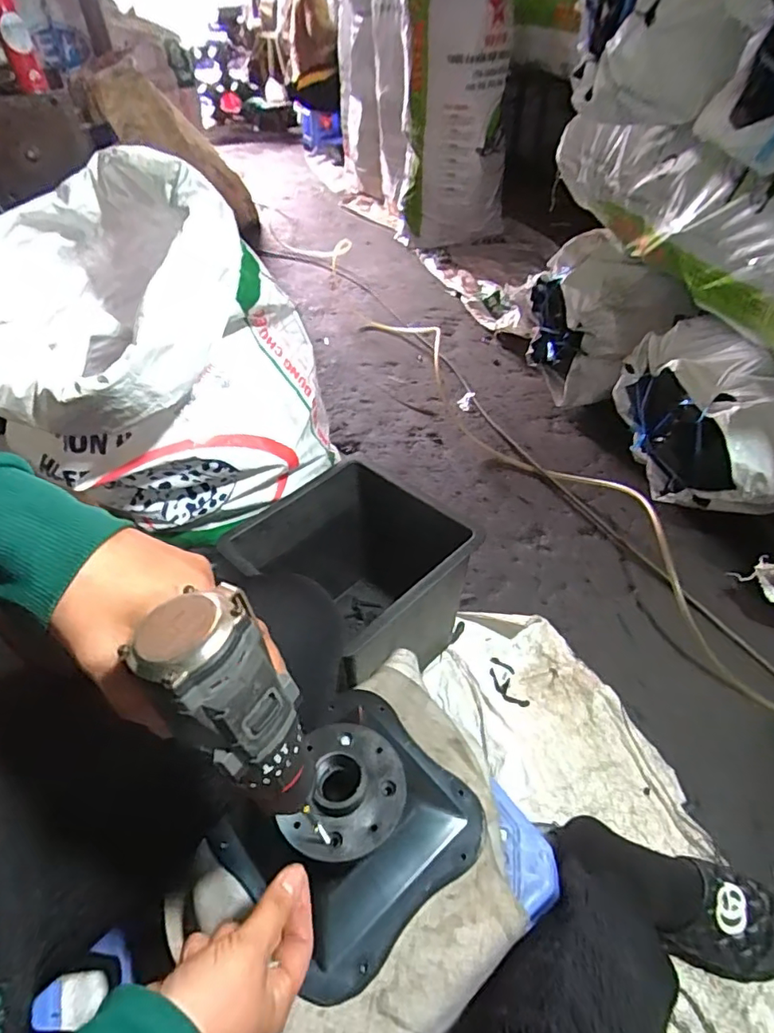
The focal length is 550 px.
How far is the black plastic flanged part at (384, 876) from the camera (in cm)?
42.5
